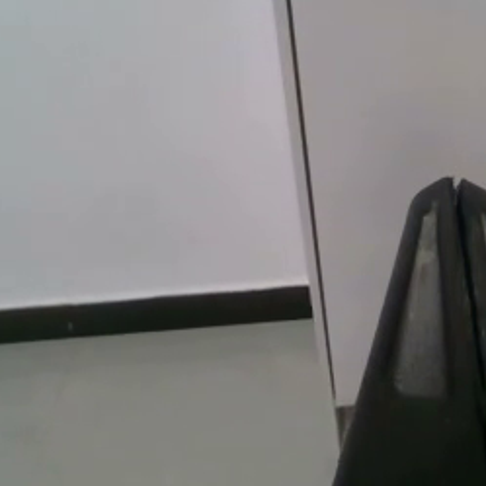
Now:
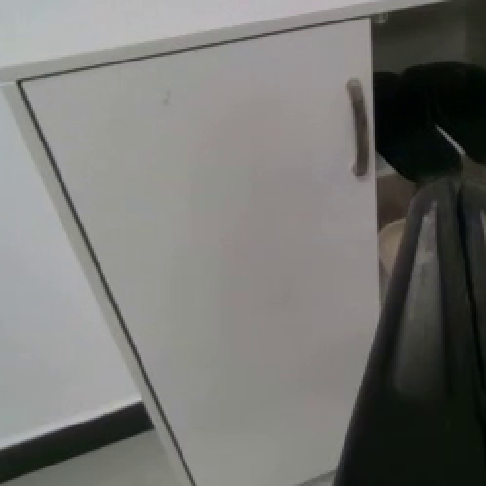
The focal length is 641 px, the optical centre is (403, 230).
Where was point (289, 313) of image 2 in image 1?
[485, 173]
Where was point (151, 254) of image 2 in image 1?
[364, 51]
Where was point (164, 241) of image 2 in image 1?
[381, 38]
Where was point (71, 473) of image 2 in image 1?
[218, 339]
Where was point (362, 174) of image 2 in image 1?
out of view
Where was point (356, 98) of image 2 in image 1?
out of view
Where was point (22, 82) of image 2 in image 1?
out of view
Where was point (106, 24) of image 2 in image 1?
out of view
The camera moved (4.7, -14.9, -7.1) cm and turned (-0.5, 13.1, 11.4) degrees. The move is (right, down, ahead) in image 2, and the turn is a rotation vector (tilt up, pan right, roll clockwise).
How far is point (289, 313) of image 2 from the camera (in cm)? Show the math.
In image 1: (485, 173)
Lens distortion: small
Without the rotation = (485, 173) rotated by (0.5, -13.1, -11.4) degrees = (325, 167)
Disparity in y = 167 − 313 = -146 px
Pixels from centre = 167 − 230 = -63 px
Depth = (focal length × move down − pixels from centre × move ahead) ÷ disparity = (641 × (-14.9) − (-63) × (-7.1)) ÷ (-146) = (-9550.9 − 447.3) ÷ (-146) = -9998.2 ÷ (-146) = 68.5 cm
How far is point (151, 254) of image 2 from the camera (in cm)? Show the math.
In image 1: (364, 51)
Lens distortion: small
Without the rotation = (364, 51) rotated by (0.5, -13.1, -11.4) degrees = (175, 63)
Disparity in y = 63 − 254 = -191 px
Pixels from centre = 63 − 230 = -167 px
Depth = (focal length × move down − pixels from centre × move ahead) ÷ disparity = (641 × (-14.9) − (-167) × (-7.1)) ÷ (-191) = (-9550.9 − 1185.7) ÷ (-191) = -10736.6 ÷ (-191) = 56.2 cm
